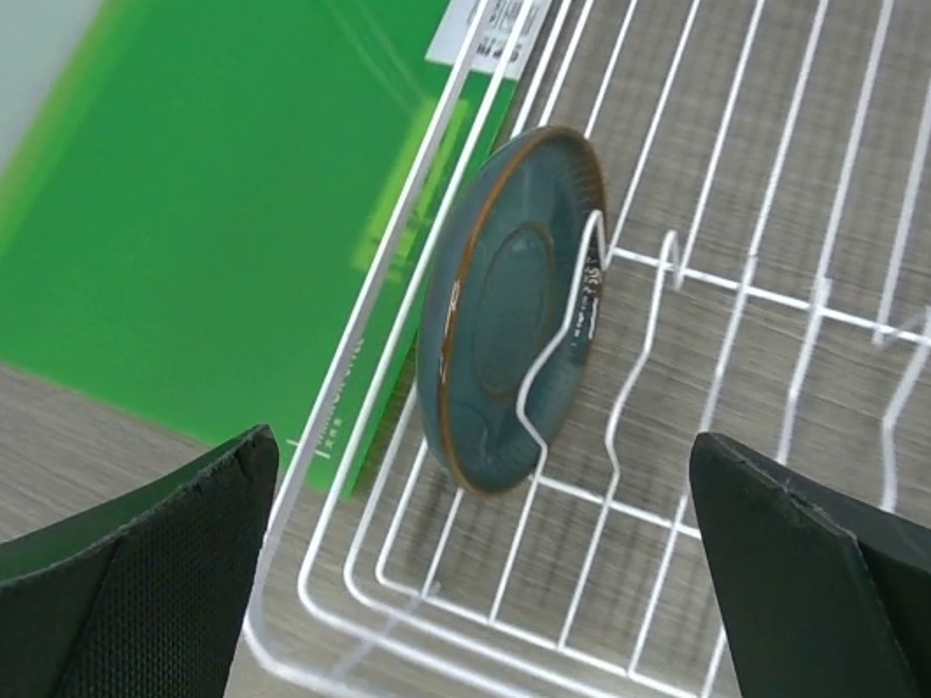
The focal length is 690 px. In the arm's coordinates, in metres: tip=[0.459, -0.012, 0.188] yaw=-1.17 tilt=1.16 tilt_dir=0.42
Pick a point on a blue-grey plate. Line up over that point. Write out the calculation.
Blue-grey plate: pixel (511, 237)
Where the gripper would land: (515, 507)
Gap right in the picture: about 0.002 m
Gap up in the picture: about 0.088 m
Picture right, in the arm's axes = (cos(yaw), sin(yaw)) = (cos(-1.17), sin(-1.17)) = (0.390, -0.921)
Picture up, in the arm's axes = (-sin(yaw), cos(yaw)) = (0.921, 0.390)
Move = gap right * picture right + gap up * picture up = 0.002 * (0.390, -0.921) + 0.088 * (0.921, 0.390) = (0.082, 0.032) m
Goal = tip + move = (0.459, -0.012) + (0.082, 0.032) = (0.541, 0.020) m
Distance to move = sqrt(0.082^2 + 0.032^2) = 0.088 m
Lined up before moving (within 0.02 m)? 0.088 >= 0.02, so no
